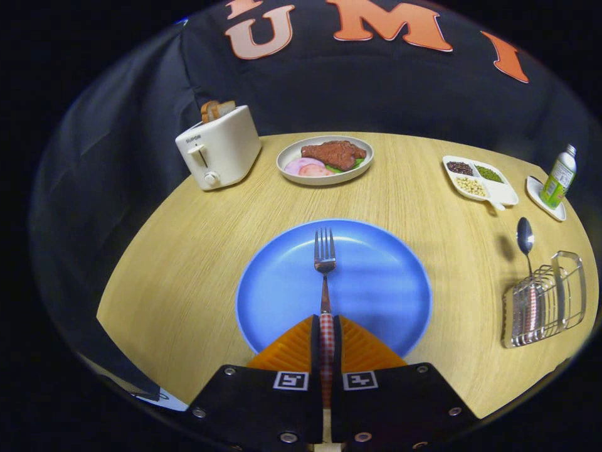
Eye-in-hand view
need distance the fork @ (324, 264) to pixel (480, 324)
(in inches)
Estimated: 7.8 inches.
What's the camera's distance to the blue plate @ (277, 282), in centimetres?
Roughly 22.7 centimetres from the viewpoint.
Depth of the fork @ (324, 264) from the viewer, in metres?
About 0.204 metres.
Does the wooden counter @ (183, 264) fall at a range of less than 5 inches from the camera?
no
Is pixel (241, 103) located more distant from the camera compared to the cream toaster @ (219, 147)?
yes
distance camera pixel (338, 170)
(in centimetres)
Somewhere near 37.6 centimetres.
